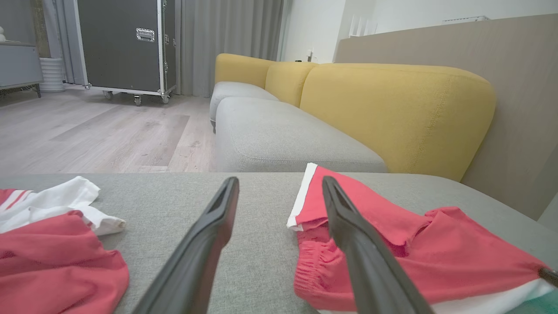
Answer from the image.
Q: Using depth, how far is the yellow backrest near [392, 114] from point [133, 83] (feet)?
A: 7.8
Q: i need the depth for the yellow backrest near [392, 114]
Use feet.
A: 2.6
Q: If you measured from the camera, would point [76, 256] or point [496, 79] be closer?
A: point [76, 256]
Q: By how much does the camera's distance to point [66, 44] exceed its distance to point [514, 120] (feet)?
A: 6.1
